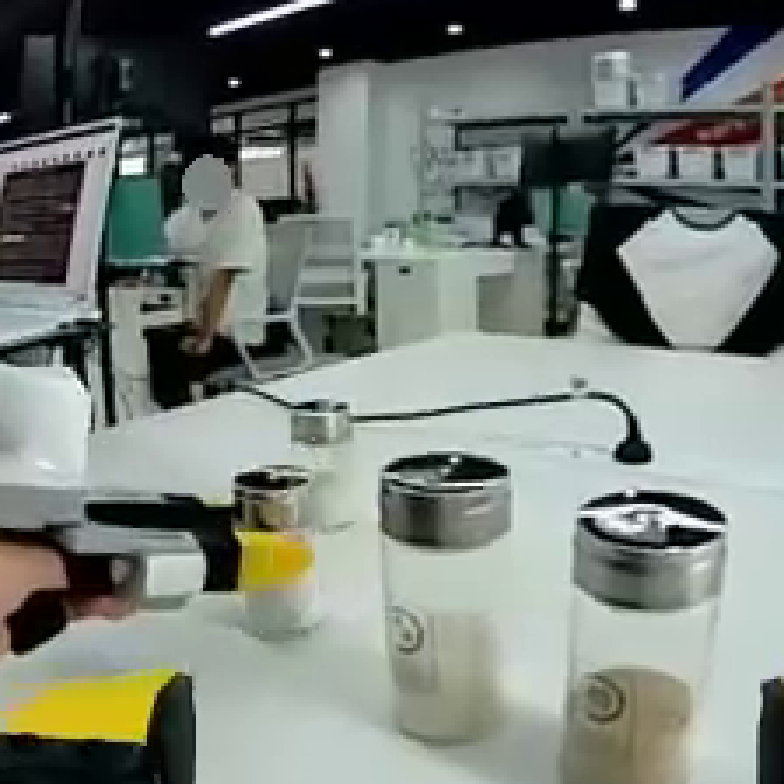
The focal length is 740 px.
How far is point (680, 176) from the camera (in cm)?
512.7
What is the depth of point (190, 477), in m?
0.621
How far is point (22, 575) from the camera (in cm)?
26.0
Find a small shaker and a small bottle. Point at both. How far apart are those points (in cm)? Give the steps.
Small shaker: at (267, 495), depth ≈ 35.9 cm
Small bottle: at (449, 502), depth ≈ 27.4 cm
Difference in the image plane ≈ 9.6 cm
Depth difference = 35.9 - 27.4 = 8.5 cm
Straight-line distance = √(difference in the image plane² + depth difference²) = √(9.6² + 8.5²) = 12.8 cm
